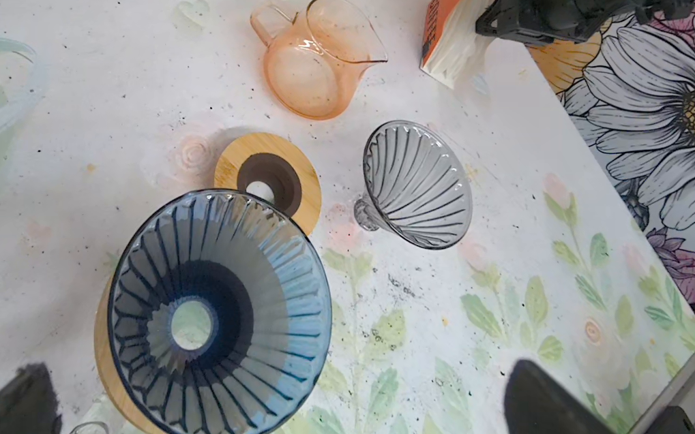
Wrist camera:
Q1. What distance is the blue dripper at pixel (x=218, y=316) from the camera at?
A1. 0.259 m

Q2. Which is farther from the spot the photo was taken from, the spot at (x=106, y=175) or the spot at (x=482, y=233)?
A2. the spot at (x=482, y=233)

Q3. The spot at (x=694, y=324) — depth?
A3. 0.688 m

Q4. does the spot at (x=597, y=14) sit closer to the lens than the spot at (x=160, y=244) does
A4. no

Q5. Let me know the depth of the spot at (x=489, y=283).
A5. 0.528 m

Q6. Camera-to-spot at (x=7, y=195) range?
A6. 0.310 m

Q7. Straight-line distance, the spot at (x=489, y=283) to the blue dripper at pixel (x=218, y=316)?
A7. 0.346 m

